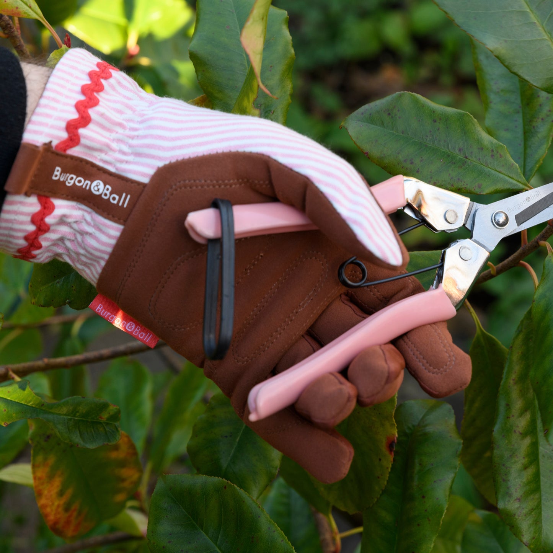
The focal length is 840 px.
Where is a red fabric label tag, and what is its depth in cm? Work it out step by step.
Pixel: (122, 320)
Edges: (93, 299), (156, 343)
Size in the image = √((156 - 93)² + (343 - 299)²) = 77 px
Physical size ≈ 3.4 cm
Distance = focal length · physical size / size in the image = 840 · 3.4 / 77 = 37.1 cm
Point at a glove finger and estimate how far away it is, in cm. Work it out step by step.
Pixel: (419, 340)
Edges: (371, 273), (460, 389)
Size in the image = √((460 - 371)² + (389 - 273)²) = 146 px
Physical size ≈ 5.7 cm
Distance = focal length · physical size / size in the image = 840 · 5.7 / 146 = 32.8 cm
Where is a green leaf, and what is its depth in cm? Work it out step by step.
Pixel: (482, 407)
Edges: (475, 314), (480, 491)
Size in the image = √((480 - 475)² + (491 - 314)²) = 177 px
Physical size ≈ 9.1 cm
Distance = focal length · physical size / size in the image = 840 · 9.1 / 177 = 43.2 cm
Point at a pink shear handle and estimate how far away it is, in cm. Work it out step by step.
Pixel: (280, 214)
Edges: (187, 229), (405, 194)
Size in the image = √((405 - 187)² + (229 - 194)²) = 221 px
Physical size ≈ 8.6 cm
Distance = focal length · physical size / size in the image = 840 · 8.6 / 221 = 32.7 cm
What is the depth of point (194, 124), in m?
0.336
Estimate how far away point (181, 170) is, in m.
0.329
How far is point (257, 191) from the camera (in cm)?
33.4
